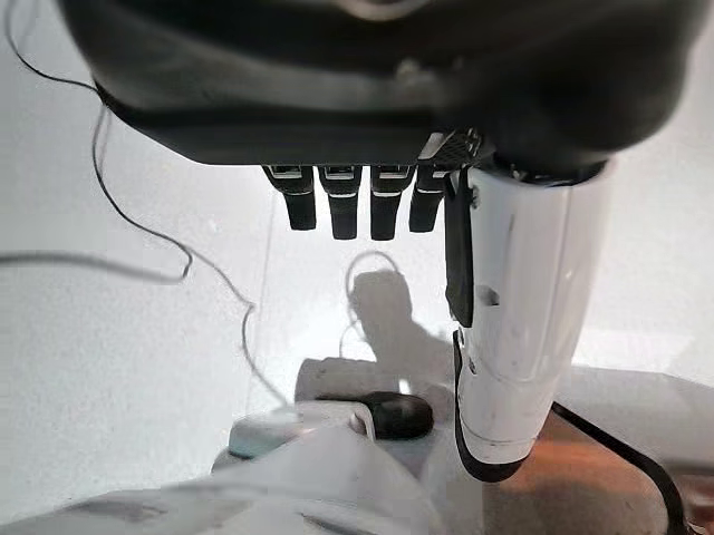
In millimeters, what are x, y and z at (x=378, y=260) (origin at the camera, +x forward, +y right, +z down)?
(549, 18, -6)

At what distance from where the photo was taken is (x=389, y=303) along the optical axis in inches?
20.91

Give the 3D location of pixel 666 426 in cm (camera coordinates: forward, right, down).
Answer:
(48.2, 40.4, 21.8)

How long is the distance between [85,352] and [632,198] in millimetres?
856

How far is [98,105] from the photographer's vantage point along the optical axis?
2.043 feet

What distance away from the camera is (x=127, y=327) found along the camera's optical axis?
1.723 ft

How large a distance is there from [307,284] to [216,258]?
0.482ft

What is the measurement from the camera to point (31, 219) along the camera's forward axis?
1.871ft

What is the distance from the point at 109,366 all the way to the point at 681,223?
0.877m

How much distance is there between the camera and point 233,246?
0.557 metres

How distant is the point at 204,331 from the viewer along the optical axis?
0.523 m

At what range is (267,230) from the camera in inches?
22.21

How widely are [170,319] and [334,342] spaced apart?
244 millimetres

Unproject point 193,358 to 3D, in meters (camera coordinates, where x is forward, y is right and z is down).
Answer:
(0.513, -0.247, 0.134)

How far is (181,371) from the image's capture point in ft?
1.668

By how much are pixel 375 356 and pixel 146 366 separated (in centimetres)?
32.5

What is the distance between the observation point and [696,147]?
1.909ft

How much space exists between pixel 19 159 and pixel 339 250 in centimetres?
56.2
